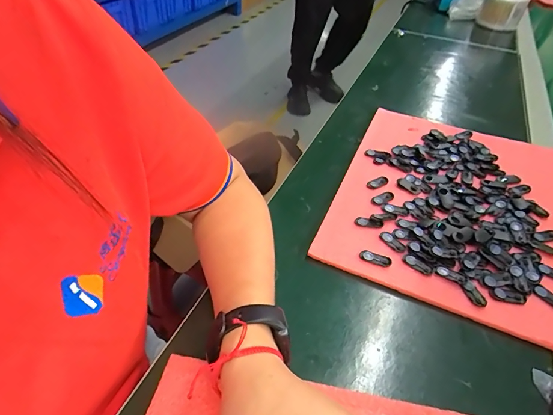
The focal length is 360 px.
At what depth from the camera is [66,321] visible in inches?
7.93

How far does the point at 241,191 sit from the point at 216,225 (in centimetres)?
5.2

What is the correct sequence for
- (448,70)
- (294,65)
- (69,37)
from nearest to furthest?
(69,37) → (448,70) → (294,65)

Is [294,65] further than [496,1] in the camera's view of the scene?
Yes

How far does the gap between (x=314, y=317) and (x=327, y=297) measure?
27mm

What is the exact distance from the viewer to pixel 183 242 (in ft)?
2.099

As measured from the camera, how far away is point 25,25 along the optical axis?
181 millimetres

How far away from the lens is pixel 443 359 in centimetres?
29.9

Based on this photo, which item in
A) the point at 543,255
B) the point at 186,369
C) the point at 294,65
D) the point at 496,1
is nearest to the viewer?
the point at 186,369

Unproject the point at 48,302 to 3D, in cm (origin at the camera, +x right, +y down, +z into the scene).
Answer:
(-12.2, 5.1, 19.3)

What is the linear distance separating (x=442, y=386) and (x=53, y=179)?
0.307 m

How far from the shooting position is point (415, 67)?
2.476 ft

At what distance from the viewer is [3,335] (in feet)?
0.575

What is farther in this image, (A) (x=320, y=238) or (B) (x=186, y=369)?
(A) (x=320, y=238)

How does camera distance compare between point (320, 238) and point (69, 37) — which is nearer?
point (69, 37)

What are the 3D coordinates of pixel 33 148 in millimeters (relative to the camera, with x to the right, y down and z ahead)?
(-117, -28, 174)

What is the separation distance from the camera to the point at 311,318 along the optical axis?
1.067 ft

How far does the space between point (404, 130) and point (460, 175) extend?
11.8cm

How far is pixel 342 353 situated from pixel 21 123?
27.3 centimetres

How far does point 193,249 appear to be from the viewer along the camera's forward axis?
0.637 m

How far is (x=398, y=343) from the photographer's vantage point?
31.0 cm

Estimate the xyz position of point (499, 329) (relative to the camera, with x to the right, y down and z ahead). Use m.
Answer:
(0.198, 0.108, 0.320)

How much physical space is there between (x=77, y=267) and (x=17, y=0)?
140mm
